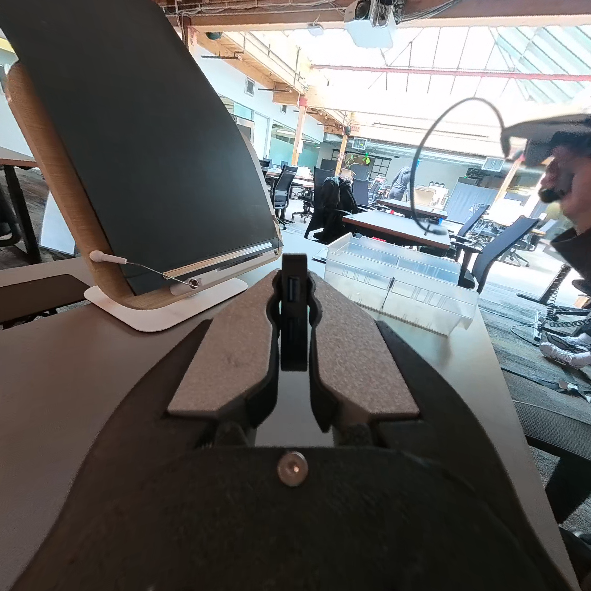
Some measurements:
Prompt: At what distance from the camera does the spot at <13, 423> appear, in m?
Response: 0.208 m

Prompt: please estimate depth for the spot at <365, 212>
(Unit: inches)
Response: 93.6 in

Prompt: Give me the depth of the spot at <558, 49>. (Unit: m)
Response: 3.805 m

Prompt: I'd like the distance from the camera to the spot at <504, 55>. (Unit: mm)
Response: 4097 mm

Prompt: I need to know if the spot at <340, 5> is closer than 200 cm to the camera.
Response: No

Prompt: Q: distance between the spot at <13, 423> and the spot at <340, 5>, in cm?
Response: 533.3 cm

